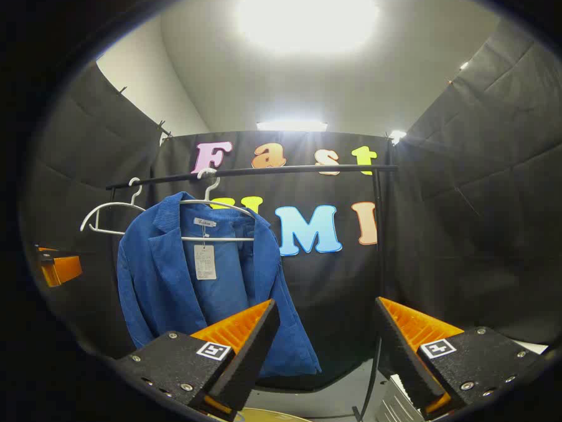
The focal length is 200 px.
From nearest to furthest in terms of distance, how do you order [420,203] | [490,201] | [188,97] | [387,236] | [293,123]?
[490,201], [420,203], [387,236], [188,97], [293,123]

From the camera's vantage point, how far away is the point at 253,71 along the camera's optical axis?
1.770m

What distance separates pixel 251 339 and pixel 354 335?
1.224m

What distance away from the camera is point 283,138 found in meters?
1.407

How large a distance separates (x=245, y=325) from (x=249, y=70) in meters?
2.523

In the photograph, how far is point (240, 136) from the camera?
1.417 metres

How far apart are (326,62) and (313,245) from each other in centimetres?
210.6

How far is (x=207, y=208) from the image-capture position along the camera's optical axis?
0.508m

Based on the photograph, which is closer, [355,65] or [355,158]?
[355,158]

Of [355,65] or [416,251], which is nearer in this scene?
[416,251]

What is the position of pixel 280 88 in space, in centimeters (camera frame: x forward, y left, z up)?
(210.3, 10.7, 175.0)

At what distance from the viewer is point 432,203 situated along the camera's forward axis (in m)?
0.793

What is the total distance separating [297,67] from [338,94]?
75.5 cm

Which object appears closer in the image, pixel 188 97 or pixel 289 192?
pixel 289 192

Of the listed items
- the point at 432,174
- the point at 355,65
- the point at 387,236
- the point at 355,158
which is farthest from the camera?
the point at 355,65

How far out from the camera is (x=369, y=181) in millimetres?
1251

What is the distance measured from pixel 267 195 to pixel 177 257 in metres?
0.913

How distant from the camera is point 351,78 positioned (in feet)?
5.781

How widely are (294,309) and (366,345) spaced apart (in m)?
0.899

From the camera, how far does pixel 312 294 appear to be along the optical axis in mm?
981

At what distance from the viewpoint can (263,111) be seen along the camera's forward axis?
2681 millimetres

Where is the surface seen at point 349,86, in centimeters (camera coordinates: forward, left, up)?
(192.7, -74.4, 177.1)

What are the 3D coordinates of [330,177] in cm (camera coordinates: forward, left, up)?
(126.3, -31.7, 24.6)
